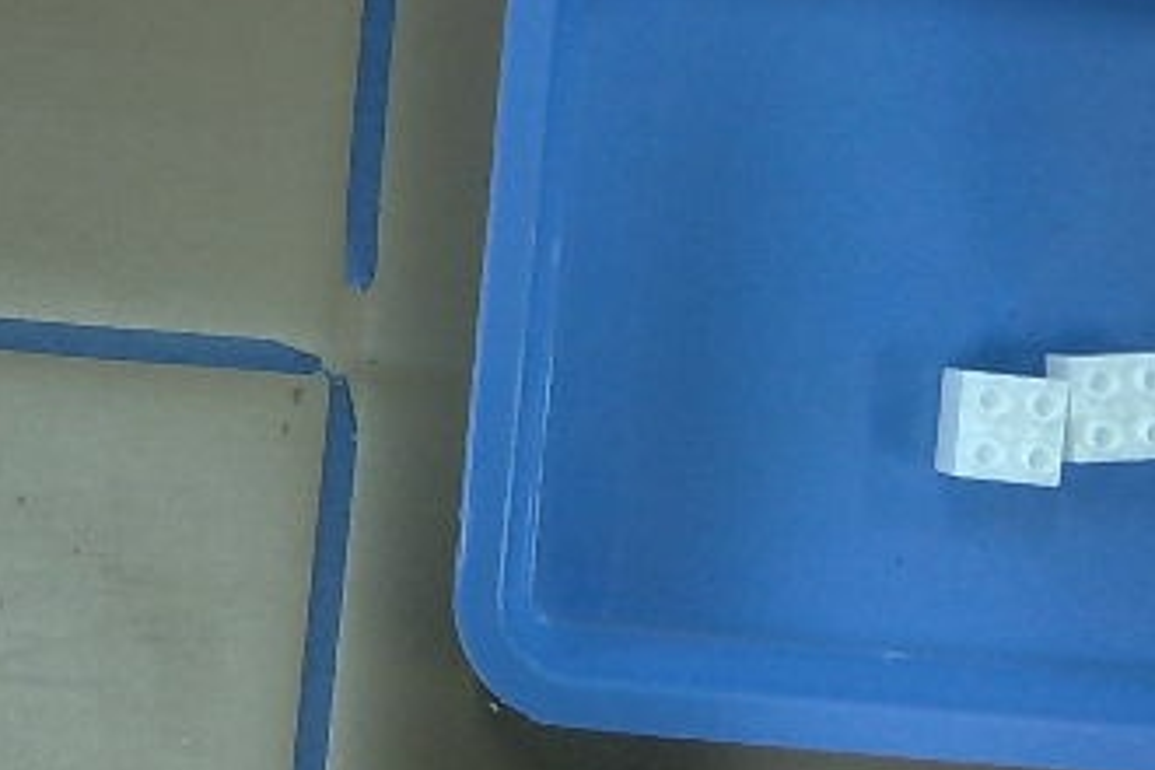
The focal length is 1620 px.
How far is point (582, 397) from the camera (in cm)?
50.6
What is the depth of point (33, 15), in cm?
50.6
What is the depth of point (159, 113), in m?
0.506
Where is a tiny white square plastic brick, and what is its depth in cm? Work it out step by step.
Pixel: (999, 418)
Opposite edges: (938, 421), (1060, 432)
Apparent span = sqrt((1060 - 938)^2 + (432 - 421)^2) = 122 px
Real span ≈ 3.6 cm
Distance = focal length * real span / apparent span = 1620 * 3.6 / 122 = 47.8 cm
